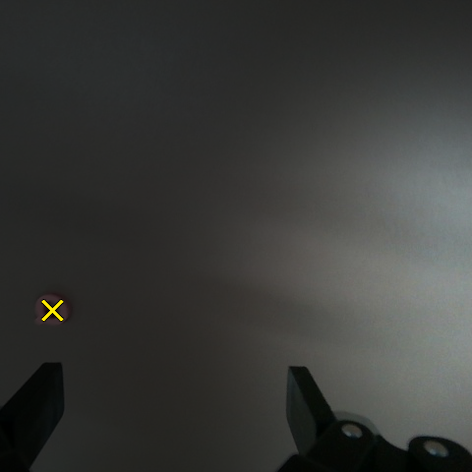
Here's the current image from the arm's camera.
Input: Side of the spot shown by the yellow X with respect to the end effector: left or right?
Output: left
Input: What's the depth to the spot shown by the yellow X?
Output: 37.1 cm
